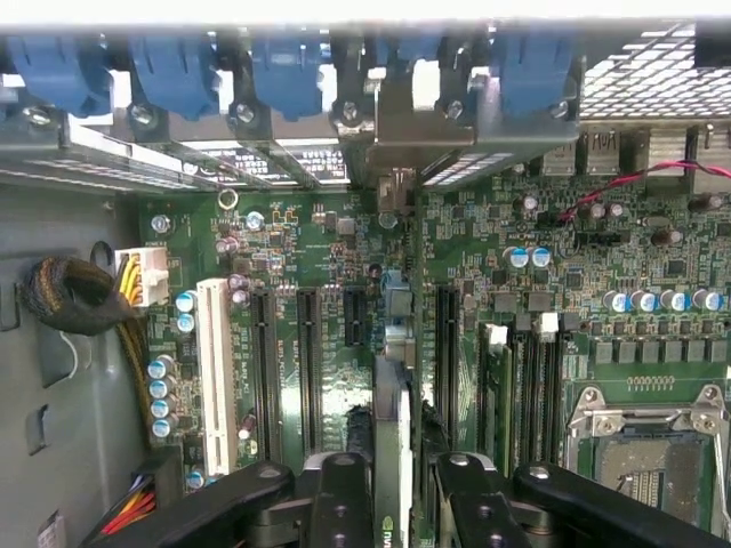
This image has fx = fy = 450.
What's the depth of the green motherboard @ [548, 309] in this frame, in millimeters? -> 196 millimeters
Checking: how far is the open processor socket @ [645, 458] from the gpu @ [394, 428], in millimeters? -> 149 millimeters
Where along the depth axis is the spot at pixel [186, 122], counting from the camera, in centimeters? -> 8.8 centimeters
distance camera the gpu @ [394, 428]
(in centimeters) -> 13.3 centimeters
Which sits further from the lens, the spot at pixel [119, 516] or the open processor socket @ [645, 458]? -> The open processor socket @ [645, 458]
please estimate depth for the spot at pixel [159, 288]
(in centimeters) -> 19.0 centimeters
